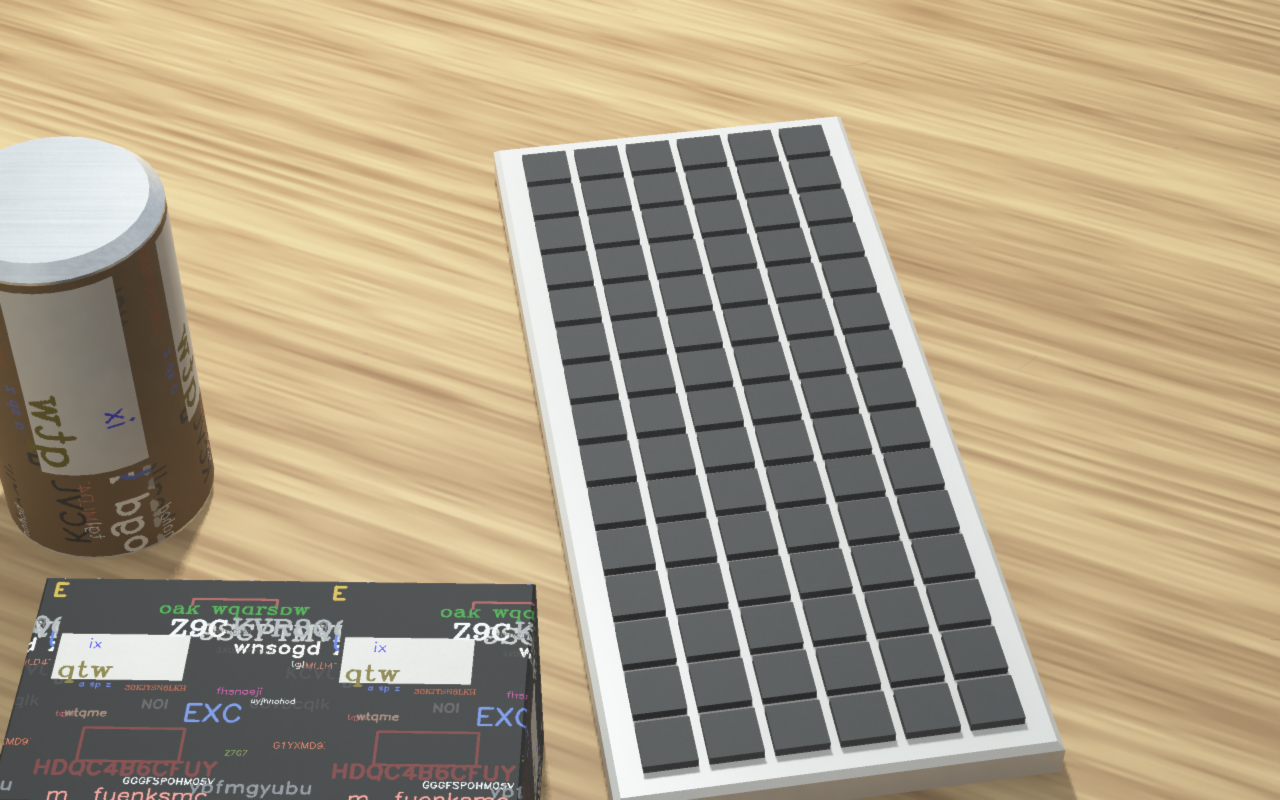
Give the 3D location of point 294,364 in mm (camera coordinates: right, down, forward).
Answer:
(-118, -12, 840)

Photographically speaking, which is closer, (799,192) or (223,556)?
(223,556)

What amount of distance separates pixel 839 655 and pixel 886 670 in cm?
1.4

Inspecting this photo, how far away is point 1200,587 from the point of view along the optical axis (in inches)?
30.08

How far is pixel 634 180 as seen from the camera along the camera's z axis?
88.4cm

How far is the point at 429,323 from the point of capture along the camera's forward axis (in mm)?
855

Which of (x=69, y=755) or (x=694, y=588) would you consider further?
(x=694, y=588)

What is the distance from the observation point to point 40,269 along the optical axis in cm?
69.2

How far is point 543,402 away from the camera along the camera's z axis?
80.7cm

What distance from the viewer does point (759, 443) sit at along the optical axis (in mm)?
788

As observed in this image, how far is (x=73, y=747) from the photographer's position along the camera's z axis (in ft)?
2.08

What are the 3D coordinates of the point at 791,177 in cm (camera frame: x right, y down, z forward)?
(5.5, -8.0, 89.0)

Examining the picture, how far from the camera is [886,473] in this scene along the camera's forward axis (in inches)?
30.76

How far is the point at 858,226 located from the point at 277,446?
8.61 inches

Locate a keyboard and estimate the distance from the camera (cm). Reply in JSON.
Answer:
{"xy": [759, 478], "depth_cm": 77.6}

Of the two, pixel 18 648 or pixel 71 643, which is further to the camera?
pixel 18 648

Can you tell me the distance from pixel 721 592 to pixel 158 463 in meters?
0.18

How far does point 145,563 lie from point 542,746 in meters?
0.15
